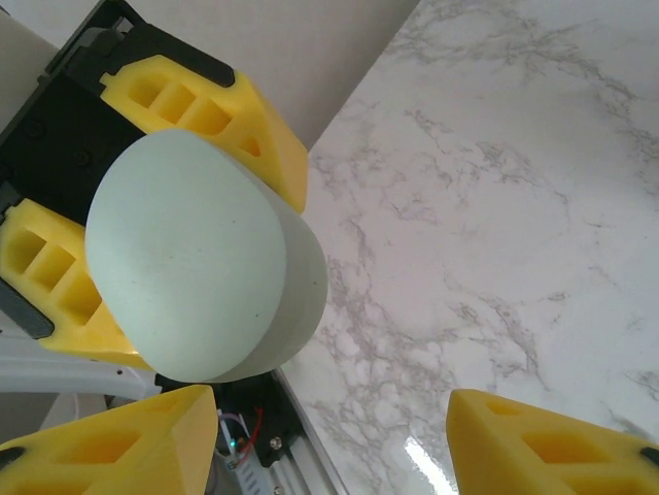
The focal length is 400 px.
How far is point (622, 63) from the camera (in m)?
0.388
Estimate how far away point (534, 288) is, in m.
0.361
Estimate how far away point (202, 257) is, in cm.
7.2
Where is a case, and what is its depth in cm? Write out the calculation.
Location: (196, 258)
Edge pixels: (130, 340), (269, 188)
Apparent size = √((269 − 130)² + (340 − 188)²) = 206 px
True size ≈ 3.9 cm
Distance from the camera = focal length × true size / apparent size = 400 × 3.9 / 206 = 7.6 cm
